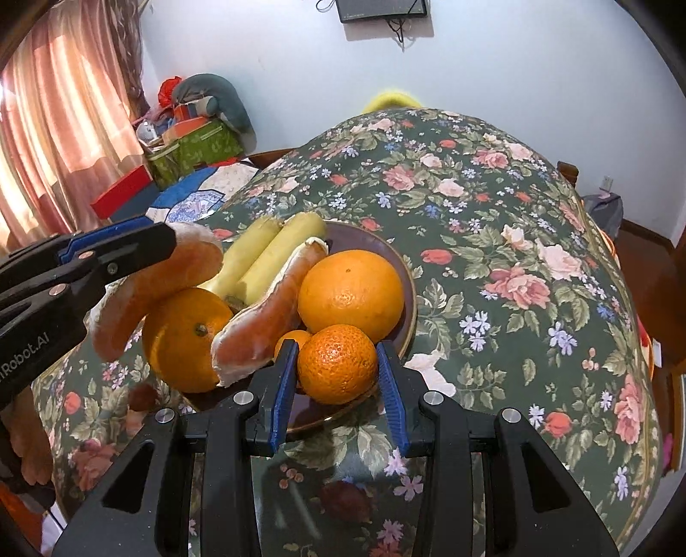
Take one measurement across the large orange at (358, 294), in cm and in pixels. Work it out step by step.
Real size ~ 6.1 cm
Endpoints: (300, 286), (404, 301)
Size in pixels = sqrt((404 - 300)**2 + (301 - 286)**2) = 105 px
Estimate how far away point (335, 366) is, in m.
0.10
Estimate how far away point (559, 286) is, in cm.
16.7
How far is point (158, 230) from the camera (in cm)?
9.8
